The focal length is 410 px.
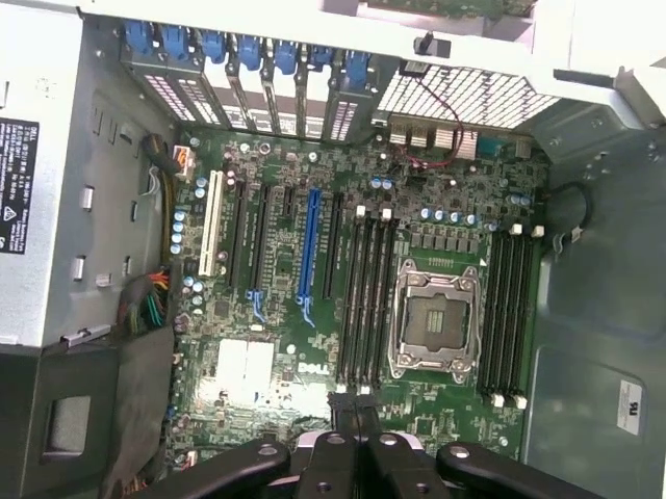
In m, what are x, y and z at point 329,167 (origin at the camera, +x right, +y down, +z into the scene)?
(-0.002, -0.074, 0.353)

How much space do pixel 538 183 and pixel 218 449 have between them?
0.363m

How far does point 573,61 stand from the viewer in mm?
230

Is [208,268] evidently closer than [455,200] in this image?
Yes

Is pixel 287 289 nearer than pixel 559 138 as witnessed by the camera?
No

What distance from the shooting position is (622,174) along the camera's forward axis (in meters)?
0.279

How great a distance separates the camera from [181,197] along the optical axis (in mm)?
342

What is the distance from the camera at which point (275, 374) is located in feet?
1.133

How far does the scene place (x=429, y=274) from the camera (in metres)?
0.354

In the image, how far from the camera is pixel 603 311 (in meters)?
0.286

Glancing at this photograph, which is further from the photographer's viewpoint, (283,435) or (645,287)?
(283,435)

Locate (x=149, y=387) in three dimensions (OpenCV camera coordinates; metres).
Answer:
(-0.123, 0.090, 0.275)

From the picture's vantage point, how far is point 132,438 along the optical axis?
0.256 metres

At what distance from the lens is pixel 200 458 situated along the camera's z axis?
0.340m

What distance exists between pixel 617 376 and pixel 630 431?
33 millimetres

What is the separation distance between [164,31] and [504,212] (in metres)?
0.294

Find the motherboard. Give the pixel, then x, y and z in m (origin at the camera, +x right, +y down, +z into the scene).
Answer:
[271, 311], at (-0.052, 0.048, 0.346)

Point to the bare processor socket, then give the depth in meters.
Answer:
(433, 317), 0.355 meters

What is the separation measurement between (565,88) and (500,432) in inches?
11.24

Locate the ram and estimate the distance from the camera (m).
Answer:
(363, 315), 0.351 m
